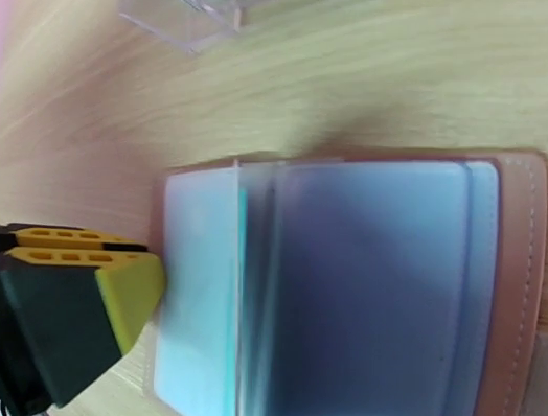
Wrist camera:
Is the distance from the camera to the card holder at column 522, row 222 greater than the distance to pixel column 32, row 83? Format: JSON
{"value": false}
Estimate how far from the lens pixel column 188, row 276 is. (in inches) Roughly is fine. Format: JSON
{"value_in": 7}
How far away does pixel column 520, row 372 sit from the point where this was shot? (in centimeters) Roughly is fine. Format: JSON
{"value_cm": 9}
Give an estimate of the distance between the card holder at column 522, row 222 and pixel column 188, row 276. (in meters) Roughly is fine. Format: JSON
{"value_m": 0.12}
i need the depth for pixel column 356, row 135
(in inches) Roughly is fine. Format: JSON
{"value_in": 5}
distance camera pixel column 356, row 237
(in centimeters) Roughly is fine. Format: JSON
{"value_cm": 12}
